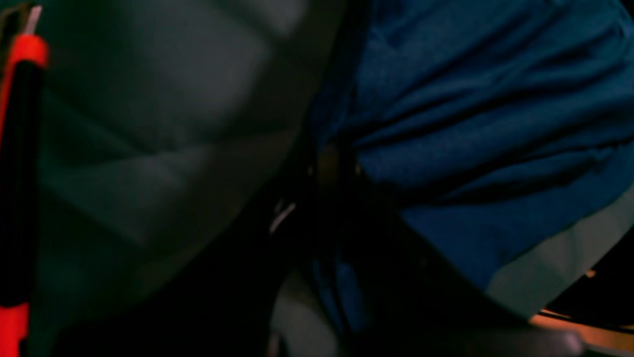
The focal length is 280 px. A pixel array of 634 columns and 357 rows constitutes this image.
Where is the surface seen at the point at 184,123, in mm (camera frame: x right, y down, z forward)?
(-63, -26, 134)

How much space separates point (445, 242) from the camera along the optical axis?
6.43 inches

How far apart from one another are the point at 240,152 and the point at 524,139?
0.613 feet

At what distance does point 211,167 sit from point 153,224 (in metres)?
0.04

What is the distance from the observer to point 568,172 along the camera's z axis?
20.8cm

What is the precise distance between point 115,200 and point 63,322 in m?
0.05

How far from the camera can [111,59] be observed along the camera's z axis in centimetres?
12.5

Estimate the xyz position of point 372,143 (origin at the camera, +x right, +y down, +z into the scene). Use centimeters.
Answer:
(3.0, -1.9, 15.2)

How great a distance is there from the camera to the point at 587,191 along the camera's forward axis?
8.52 inches

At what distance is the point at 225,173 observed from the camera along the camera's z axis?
139 mm

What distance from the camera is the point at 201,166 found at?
0.14 meters

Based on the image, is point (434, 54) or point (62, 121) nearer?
point (62, 121)

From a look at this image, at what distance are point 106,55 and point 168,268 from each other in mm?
97

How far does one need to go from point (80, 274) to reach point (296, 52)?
145mm

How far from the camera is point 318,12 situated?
16.6 centimetres

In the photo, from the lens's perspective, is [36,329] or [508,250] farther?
[508,250]

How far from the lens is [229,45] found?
0.478 feet

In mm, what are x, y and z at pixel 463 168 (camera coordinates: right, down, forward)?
(90, -6, 169)

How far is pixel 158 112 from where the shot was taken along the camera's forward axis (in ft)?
0.43

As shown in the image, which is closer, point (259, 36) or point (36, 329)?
point (36, 329)

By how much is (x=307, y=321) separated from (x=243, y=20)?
0.16m
